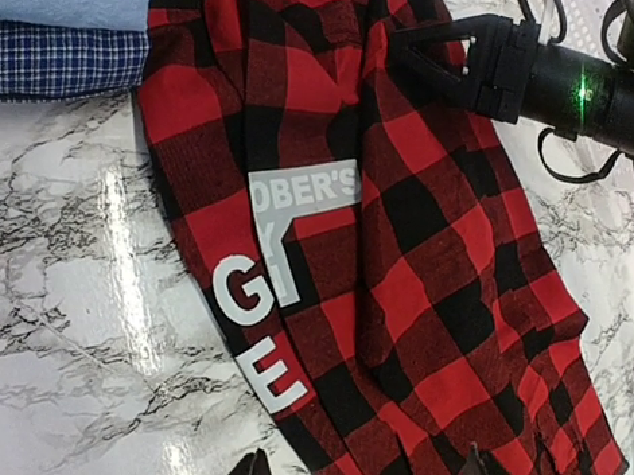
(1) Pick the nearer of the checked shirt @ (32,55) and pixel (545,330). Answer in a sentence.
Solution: Out of the checked shirt @ (32,55) and pixel (545,330), closest to the camera is the checked shirt @ (32,55).
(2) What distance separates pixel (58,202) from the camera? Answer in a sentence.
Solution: In this image, the depth of pixel (58,202) is roughly 19.8 centimetres.
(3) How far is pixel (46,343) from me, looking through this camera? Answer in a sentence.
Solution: Seen from the camera, pixel (46,343) lies at a depth of 18.4 centimetres.
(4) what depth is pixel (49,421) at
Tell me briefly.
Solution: From the lens, pixel (49,421) is about 17.6 centimetres away.
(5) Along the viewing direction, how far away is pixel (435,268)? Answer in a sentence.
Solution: Relative to the camera, pixel (435,268) sits at a depth of 26.9 centimetres.
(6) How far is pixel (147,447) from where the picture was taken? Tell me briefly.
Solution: Pixel (147,447) appears at a camera distance of 19.6 centimetres.
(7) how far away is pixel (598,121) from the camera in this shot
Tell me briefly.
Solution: The z-distance from the camera to pixel (598,121) is 23.8 centimetres.
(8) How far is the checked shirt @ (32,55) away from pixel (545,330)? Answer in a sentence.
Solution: Measured point to point, the checked shirt @ (32,55) and pixel (545,330) are 37.9 centimetres apart.
